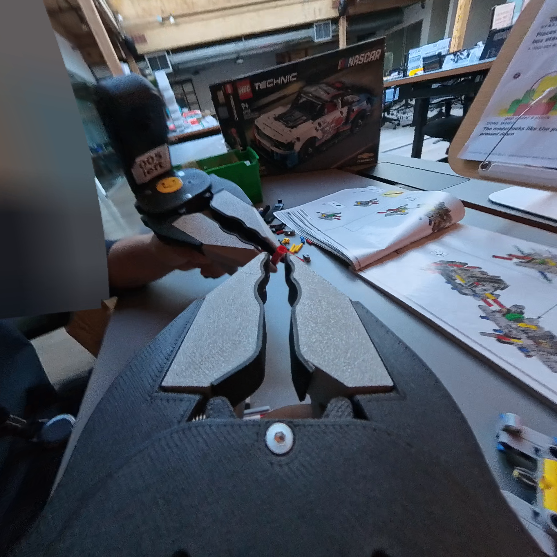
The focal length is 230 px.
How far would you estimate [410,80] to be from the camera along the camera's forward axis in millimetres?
1691

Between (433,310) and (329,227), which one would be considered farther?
(329,227)

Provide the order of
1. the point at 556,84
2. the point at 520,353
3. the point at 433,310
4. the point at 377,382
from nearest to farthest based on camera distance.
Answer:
the point at 377,382
the point at 520,353
the point at 433,310
the point at 556,84

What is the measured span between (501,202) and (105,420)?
21.00 inches

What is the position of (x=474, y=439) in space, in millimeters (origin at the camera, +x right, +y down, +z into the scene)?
(45, 37, 54)

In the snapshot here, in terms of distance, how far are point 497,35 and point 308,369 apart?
10.097 feet

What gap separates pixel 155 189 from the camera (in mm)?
229

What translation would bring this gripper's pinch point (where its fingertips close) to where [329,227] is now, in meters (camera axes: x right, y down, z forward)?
(0.089, -0.074, 0.253)

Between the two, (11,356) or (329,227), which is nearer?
(11,356)

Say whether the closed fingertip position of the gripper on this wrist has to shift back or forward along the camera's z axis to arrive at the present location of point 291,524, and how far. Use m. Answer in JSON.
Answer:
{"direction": "back", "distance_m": 0.114}

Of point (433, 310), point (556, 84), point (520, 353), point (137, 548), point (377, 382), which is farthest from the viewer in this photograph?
point (556, 84)

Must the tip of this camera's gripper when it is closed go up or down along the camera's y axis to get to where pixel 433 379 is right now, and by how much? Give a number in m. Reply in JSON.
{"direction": "down", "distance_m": 0.043}

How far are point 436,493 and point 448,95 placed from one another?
7.647ft

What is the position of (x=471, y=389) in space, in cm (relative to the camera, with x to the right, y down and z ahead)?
(14.6, 8.5, 17.7)

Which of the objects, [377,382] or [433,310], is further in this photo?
[433,310]

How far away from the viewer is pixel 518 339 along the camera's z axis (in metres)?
0.196

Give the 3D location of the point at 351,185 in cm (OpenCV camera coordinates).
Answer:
(17.8, -22.7, 56.9)

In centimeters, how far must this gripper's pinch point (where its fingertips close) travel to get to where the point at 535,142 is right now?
37.4

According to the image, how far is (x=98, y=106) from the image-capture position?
0.162m

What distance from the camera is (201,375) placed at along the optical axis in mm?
67

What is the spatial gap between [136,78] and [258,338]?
21.3 centimetres

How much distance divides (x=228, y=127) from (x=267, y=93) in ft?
0.480

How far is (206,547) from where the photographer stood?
0.121 feet

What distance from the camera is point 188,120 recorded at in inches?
159.46

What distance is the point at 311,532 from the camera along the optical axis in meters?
0.038

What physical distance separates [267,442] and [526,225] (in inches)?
17.86

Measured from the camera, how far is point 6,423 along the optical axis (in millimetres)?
205
